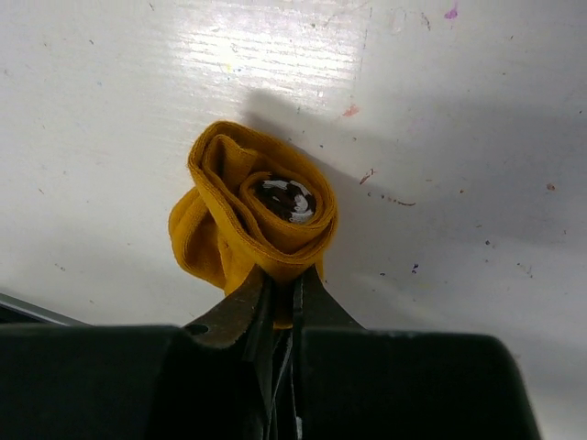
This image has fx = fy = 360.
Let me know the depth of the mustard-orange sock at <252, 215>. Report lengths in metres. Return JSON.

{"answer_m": 0.132}

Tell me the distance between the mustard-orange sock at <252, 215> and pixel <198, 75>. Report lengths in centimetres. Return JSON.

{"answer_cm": 5.8}

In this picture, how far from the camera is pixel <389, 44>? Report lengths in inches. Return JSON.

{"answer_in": 4.3}

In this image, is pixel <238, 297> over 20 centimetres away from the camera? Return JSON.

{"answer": false}

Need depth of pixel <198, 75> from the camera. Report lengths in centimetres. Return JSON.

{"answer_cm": 13.7}

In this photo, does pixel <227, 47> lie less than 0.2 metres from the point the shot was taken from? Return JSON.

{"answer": true}

